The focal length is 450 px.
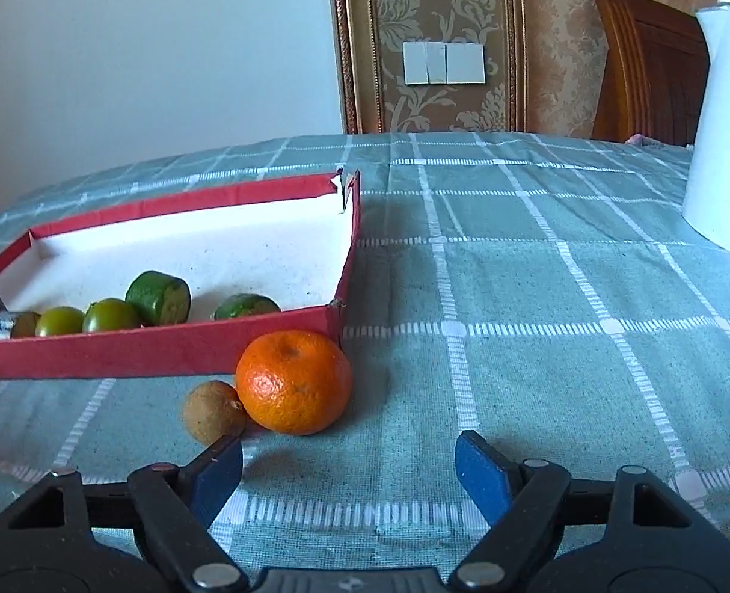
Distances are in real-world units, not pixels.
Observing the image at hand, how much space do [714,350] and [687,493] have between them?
0.105 metres

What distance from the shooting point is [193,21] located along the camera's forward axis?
705mm

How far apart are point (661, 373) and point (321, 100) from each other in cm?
81.0

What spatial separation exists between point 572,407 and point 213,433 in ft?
0.475

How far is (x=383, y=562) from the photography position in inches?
4.78

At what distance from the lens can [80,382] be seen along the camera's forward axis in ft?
0.663

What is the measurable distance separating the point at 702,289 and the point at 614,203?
0.151 metres

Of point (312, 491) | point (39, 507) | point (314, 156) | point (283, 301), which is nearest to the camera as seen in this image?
point (39, 507)

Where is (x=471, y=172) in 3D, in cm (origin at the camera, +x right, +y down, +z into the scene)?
(10.9, -12.8, 44.1)

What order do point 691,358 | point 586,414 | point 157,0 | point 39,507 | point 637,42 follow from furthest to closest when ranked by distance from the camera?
point 637,42
point 157,0
point 691,358
point 586,414
point 39,507

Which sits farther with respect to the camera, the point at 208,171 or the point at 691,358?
the point at 208,171

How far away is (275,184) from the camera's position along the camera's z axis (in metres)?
0.345

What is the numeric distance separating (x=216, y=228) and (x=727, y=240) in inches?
17.00

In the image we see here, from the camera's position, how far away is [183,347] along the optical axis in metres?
0.190

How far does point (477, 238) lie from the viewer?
0.306 meters

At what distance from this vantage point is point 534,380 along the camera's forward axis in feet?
0.609

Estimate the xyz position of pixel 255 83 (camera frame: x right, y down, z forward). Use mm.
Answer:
(-210, -422, 794)

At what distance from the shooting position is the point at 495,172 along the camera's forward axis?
438 millimetres

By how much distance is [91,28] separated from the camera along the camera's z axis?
0.658 m

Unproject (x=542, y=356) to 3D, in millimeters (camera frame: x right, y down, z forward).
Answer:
(84, 27, 200)

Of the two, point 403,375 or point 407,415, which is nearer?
point 407,415

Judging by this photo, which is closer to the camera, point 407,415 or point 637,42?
point 407,415

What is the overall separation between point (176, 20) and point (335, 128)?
39.8cm
